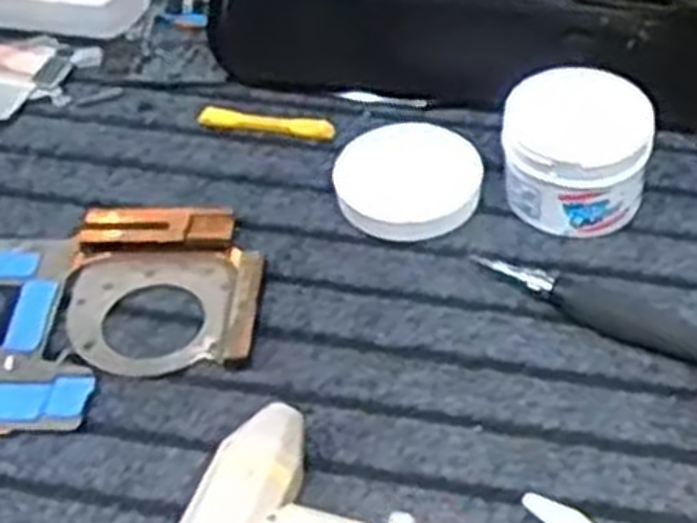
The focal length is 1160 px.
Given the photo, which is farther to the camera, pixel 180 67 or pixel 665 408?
pixel 180 67

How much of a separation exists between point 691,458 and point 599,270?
0.121 meters

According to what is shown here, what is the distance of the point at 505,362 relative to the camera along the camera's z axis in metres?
0.551

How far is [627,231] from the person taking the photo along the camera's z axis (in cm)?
60.3

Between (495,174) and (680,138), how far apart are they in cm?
11.2

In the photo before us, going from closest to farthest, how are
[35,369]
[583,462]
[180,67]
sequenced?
[583,462]
[35,369]
[180,67]

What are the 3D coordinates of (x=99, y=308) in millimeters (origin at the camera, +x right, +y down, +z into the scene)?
(-124, 24, 594)

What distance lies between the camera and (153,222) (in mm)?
631

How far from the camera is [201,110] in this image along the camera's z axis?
0.705 metres

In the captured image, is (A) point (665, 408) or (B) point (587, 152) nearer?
(A) point (665, 408)

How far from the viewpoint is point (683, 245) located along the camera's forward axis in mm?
597

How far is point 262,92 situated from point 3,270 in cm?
19.5

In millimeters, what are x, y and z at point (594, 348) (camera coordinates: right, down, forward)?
(118, 42, 548)

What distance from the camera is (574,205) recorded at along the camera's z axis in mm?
589

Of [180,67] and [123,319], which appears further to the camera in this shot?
[180,67]

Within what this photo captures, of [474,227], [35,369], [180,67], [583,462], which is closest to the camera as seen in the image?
[583,462]

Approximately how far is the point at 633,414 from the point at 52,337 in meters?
0.281

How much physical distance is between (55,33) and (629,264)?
395 mm

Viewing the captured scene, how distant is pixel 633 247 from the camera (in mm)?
597

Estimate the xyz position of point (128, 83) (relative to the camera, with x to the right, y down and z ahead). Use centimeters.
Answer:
(-13.3, -10.8, 73.1)

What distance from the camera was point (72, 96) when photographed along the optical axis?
72.6 cm

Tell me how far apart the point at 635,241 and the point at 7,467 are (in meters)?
0.326

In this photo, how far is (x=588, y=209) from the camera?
1.934ft
